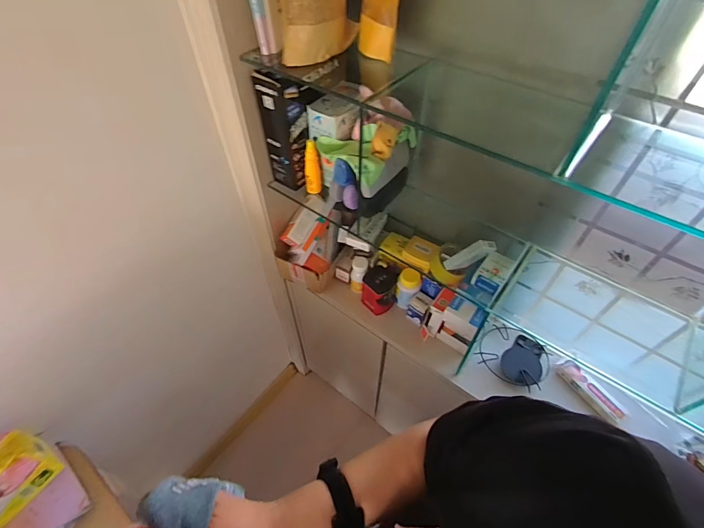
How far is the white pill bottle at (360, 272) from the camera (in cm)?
96.0
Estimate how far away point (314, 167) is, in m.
0.779
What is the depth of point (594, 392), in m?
0.799
